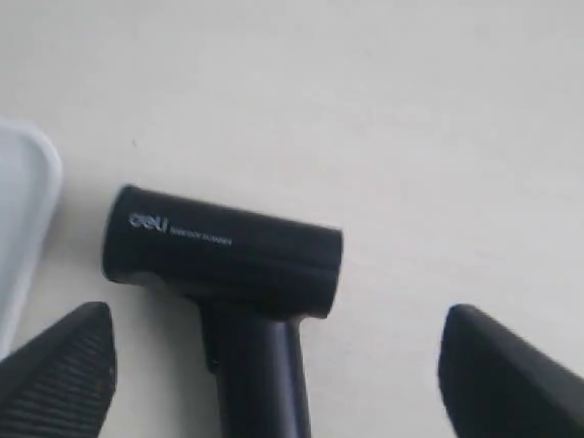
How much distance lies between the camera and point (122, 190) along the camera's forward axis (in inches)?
8.61

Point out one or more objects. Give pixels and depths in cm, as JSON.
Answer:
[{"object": "barcode scanner", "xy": [225, 256], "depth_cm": 20.8}]

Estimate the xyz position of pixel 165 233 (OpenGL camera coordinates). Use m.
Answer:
(-0.052, -0.006, -0.207)

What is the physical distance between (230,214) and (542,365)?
0.491 feet

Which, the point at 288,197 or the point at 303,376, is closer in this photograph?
the point at 303,376

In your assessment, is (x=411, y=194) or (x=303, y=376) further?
(x=411, y=194)

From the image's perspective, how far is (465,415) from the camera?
10.9cm

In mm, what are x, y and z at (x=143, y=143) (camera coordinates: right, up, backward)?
(-88, 45, -293)

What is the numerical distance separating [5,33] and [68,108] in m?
0.068

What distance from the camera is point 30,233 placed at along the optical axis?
0.276 m

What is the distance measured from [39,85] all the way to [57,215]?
85 mm

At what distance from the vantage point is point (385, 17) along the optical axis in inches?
12.59

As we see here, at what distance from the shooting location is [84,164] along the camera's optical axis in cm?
28.8

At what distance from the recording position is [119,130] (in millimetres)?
294

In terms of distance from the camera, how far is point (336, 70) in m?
0.309

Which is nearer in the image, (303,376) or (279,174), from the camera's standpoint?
(303,376)

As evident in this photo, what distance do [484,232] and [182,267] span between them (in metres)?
0.172

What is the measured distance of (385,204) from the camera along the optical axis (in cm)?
28.8
